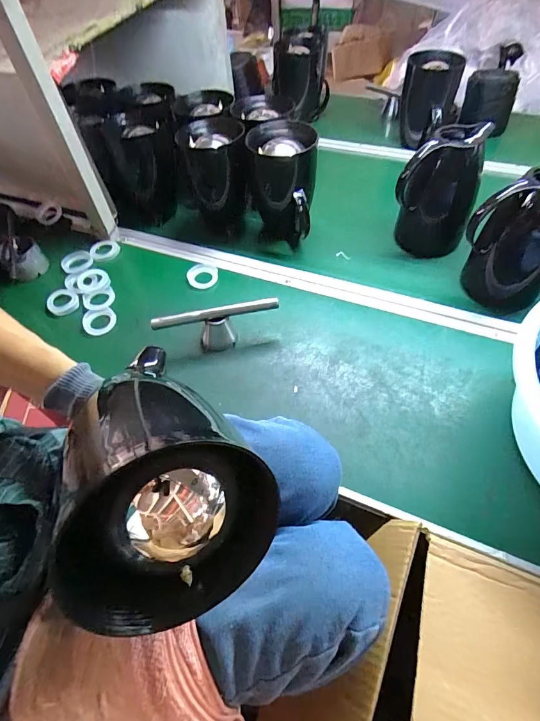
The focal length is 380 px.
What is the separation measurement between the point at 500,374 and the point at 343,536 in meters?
0.389

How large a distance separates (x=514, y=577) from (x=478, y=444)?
0.163 metres

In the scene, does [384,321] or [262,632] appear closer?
[262,632]

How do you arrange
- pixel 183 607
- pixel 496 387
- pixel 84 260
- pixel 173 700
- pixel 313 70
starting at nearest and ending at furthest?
pixel 183 607
pixel 173 700
pixel 496 387
pixel 84 260
pixel 313 70

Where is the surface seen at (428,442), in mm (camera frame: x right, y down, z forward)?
(218, 112, 514)

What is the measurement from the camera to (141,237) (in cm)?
81.6

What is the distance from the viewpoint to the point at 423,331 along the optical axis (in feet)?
2.089

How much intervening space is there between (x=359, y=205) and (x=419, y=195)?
22.9 cm

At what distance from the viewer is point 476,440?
1.670 ft

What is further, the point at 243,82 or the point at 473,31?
the point at 473,31

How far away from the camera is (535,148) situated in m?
1.086

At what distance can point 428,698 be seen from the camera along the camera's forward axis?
12.76 inches

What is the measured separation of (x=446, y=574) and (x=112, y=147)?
3.169ft

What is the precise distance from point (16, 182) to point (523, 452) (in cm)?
114.6

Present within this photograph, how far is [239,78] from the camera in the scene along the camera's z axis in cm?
104.3

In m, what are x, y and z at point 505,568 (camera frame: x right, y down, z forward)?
(0.250, 0.221, 0.399)

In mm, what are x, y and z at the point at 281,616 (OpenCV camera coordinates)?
(9, 197, 291)

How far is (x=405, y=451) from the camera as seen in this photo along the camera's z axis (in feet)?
1.661

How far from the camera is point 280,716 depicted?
1.415ft

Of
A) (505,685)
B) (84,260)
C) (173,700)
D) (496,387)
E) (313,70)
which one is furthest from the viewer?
(313,70)

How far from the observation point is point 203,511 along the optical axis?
0.262m

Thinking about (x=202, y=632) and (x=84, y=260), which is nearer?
(x=202, y=632)

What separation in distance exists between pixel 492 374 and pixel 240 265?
1.583ft
